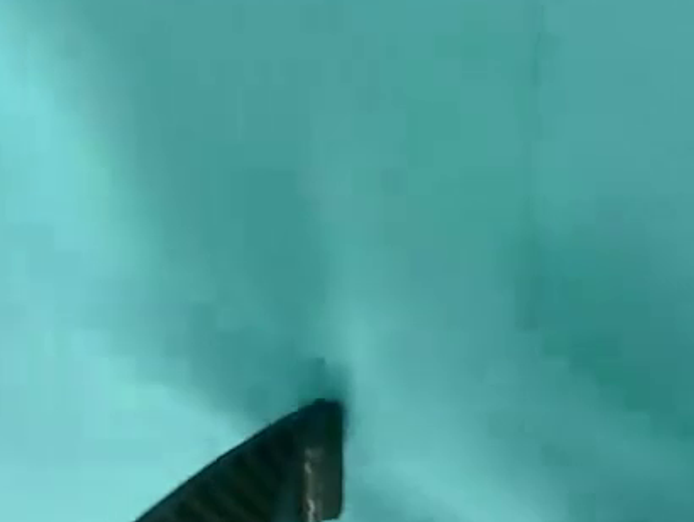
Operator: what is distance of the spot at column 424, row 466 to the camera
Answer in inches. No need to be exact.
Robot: 5
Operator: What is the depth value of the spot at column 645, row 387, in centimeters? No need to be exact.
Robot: 12
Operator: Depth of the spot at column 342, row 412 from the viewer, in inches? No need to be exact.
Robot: 5
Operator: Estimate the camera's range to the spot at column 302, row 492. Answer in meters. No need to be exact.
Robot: 0.12
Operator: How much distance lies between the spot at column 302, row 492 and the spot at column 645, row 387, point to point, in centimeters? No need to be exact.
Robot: 6
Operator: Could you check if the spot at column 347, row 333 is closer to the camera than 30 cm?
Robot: Yes
